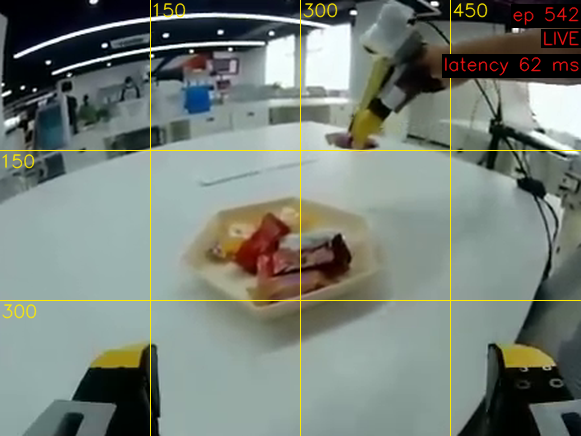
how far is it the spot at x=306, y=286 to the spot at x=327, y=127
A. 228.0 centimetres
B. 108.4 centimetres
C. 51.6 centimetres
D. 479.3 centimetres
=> B. 108.4 centimetres
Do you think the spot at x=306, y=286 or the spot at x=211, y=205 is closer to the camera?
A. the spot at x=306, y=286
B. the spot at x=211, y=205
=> A. the spot at x=306, y=286
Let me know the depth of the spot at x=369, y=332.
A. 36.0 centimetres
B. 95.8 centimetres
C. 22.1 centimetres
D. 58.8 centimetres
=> C. 22.1 centimetres
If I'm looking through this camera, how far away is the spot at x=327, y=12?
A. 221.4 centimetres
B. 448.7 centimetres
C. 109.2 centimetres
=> B. 448.7 centimetres
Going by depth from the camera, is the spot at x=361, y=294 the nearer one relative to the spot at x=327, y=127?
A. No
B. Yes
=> B. Yes
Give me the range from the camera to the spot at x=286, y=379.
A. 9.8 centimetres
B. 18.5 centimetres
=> B. 18.5 centimetres
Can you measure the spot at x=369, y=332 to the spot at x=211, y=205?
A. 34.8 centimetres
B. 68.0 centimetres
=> A. 34.8 centimetres
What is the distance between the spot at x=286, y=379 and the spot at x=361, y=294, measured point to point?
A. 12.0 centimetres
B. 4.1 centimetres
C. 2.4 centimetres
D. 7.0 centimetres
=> A. 12.0 centimetres
